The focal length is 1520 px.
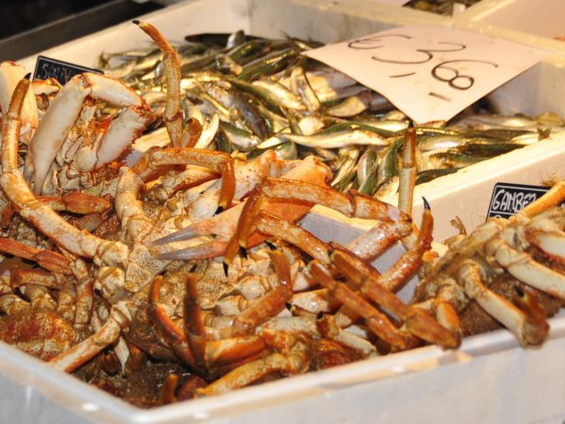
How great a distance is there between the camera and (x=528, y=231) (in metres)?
1.57

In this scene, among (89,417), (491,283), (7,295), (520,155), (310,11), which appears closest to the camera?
(89,417)

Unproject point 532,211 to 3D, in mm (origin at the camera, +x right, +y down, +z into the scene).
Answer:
(272, -1, 1684)

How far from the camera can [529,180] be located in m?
2.53

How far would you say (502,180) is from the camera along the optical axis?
247 centimetres

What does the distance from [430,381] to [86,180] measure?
715 millimetres

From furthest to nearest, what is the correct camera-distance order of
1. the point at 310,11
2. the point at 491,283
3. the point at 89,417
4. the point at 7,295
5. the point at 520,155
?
1. the point at 310,11
2. the point at 520,155
3. the point at 7,295
4. the point at 491,283
5. the point at 89,417

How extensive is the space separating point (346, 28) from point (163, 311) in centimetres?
199

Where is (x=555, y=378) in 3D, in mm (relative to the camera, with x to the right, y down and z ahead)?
(264, 161, 1488)

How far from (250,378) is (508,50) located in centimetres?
175

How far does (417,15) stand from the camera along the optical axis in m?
3.39

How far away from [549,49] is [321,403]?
6.46 feet

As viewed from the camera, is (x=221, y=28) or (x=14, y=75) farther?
(x=221, y=28)

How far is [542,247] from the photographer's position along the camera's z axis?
156 cm

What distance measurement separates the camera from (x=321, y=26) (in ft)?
11.6

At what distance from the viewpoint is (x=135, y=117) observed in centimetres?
188

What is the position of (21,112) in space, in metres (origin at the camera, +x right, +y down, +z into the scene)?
(-0.34, -0.13, 1.97)

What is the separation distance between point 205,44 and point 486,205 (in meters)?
1.19

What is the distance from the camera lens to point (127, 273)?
5.58 feet

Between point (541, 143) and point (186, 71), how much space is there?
3.00 feet

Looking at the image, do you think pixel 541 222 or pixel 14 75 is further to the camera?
pixel 14 75

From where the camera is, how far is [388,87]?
298 centimetres

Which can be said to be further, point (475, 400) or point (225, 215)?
point (225, 215)
